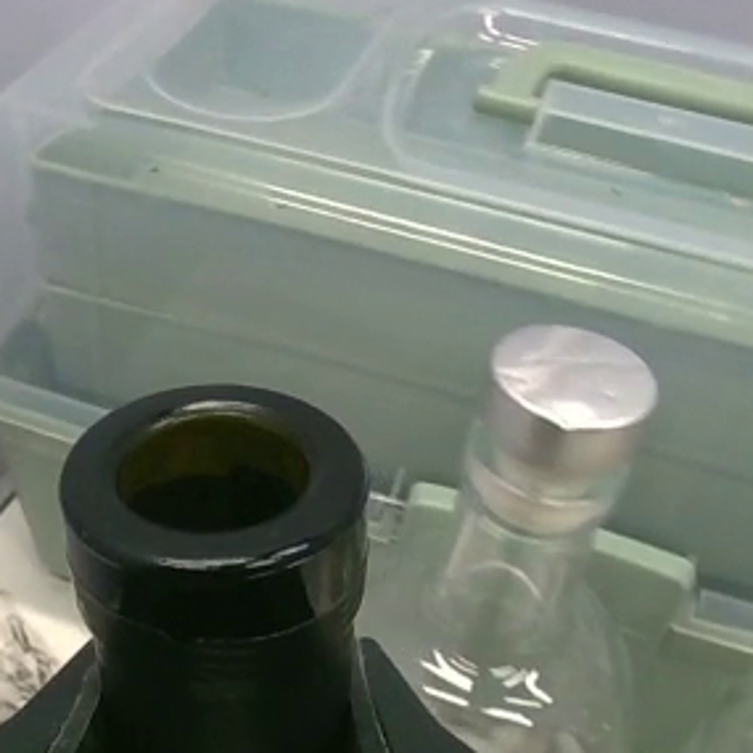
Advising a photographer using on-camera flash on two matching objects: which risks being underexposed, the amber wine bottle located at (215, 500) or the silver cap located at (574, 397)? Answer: The silver cap
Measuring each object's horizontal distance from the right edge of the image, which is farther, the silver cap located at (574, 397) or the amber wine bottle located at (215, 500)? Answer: The amber wine bottle
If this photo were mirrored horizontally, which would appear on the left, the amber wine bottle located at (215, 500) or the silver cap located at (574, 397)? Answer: The silver cap
